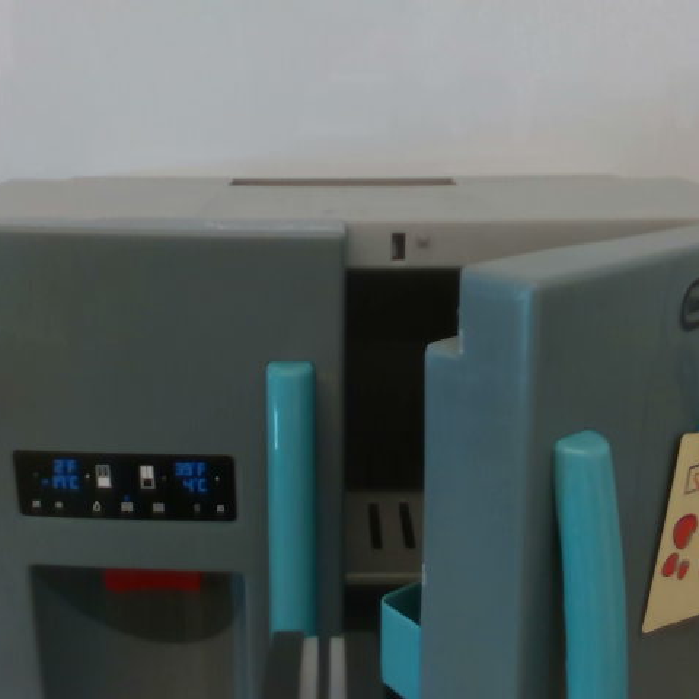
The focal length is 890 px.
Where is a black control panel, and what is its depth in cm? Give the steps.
Location: (124, 484)
Edge pixels: (17, 484), (234, 489)
Apparent size = sqrt((234 - 17)^2 + (489 - 484)^2) = 217 px
True size ≈ 8.3 cm
Distance = focal length * true size / apparent size = 890 * 8.3 / 217 = 34.0 cm
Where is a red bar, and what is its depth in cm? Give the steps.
Location: (153, 580)
Edge pixels: (104, 581), (201, 581)
Apparent size = 201 - 104 = 97 px
True size ≈ 4.1 cm
Distance = focal length * true size / apparent size = 890 * 4.1 / 97 = 37.6 cm
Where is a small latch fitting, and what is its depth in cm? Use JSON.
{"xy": [401, 248], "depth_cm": 34.7}
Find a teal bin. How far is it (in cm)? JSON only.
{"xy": [401, 638], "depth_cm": 32.0}
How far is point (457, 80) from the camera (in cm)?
54.7
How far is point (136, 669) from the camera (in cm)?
40.0
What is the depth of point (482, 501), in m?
0.274
